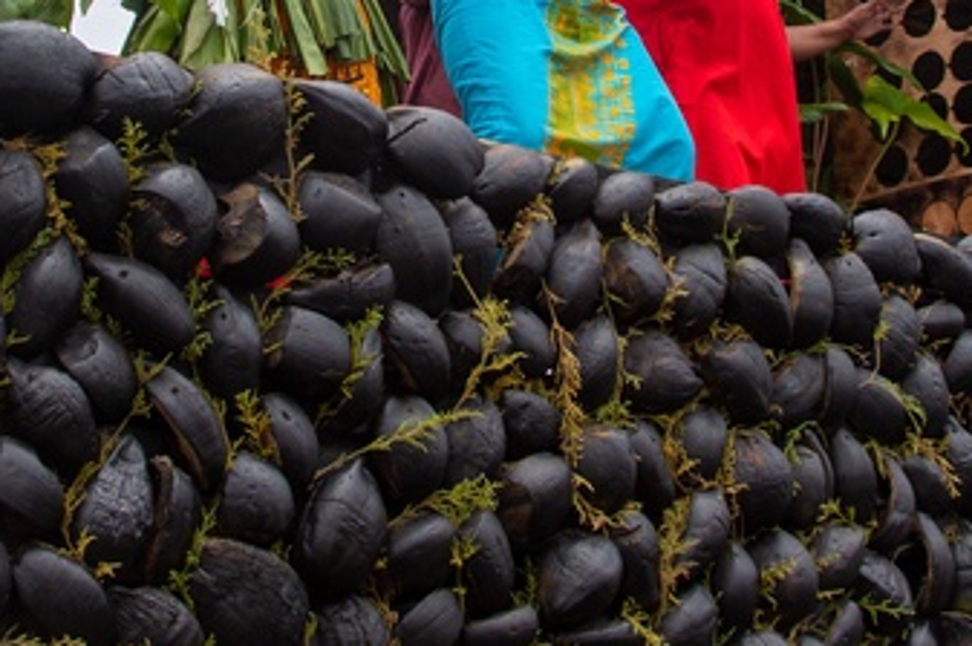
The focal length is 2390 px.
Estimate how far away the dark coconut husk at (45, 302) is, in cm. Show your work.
Edges: (53, 240), (38, 353)
Real size ≈ 19.3 cm
Size in the image = √((53 − 38)² + (353 − 240)²) = 114 px
Distance = focal length × real size ÷ size in the image = 2390 × 19.3 ÷ 114 = 404.6 cm
